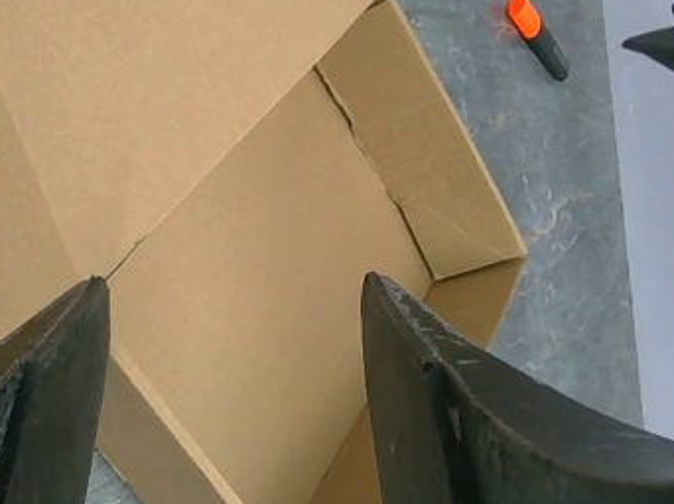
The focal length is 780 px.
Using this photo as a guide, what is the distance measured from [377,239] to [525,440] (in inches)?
15.80

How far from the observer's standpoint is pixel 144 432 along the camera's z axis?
0.905 ft

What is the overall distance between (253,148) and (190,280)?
8.4cm

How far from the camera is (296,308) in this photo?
412 mm

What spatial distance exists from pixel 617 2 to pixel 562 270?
374 mm

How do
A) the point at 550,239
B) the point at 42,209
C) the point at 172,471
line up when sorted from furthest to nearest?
1. the point at 550,239
2. the point at 172,471
3. the point at 42,209

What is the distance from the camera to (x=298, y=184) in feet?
1.396

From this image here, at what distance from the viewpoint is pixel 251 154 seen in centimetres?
39.8

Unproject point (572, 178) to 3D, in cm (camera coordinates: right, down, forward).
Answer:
(21.8, -7.0, 74.9)

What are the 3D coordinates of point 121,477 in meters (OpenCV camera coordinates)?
(-0.090, 0.094, 0.319)

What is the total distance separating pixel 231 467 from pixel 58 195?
0.612 ft

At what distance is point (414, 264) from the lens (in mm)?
505

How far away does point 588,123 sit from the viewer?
2.627 ft

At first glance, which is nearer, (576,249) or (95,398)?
(95,398)

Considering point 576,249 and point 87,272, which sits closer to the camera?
point 87,272

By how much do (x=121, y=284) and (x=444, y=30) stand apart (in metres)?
0.360

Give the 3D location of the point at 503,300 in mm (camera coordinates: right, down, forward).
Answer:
(95, 27, 468)

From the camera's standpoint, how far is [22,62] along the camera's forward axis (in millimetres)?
199

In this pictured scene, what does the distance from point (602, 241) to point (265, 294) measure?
1.616 ft

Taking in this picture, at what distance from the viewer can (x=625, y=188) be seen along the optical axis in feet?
2.875

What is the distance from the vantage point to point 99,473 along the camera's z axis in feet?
1.024

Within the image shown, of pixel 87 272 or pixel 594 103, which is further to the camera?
pixel 594 103

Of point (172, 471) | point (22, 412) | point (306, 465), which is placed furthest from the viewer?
point (306, 465)
